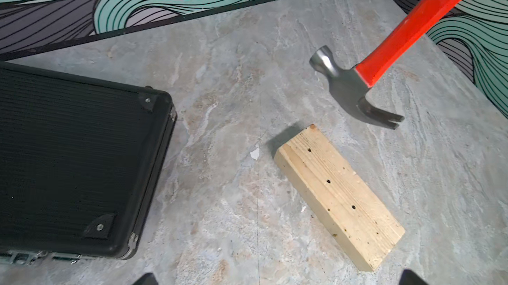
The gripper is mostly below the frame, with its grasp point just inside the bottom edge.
For alignment with the black case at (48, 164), is a rightward move of the end effector required? Write 1 for yes and 0 for no.
0

Is it a move to the right to line the TCP up with the wooden block? Write 1 for yes and 0 for no.
1

How far is it, along the gripper's heading, from the fingertips to the wooden block? Don't use digits.
Twenty-one centimetres

Report the depth value at the black case. Don't use digits.
Twenty-eight centimetres

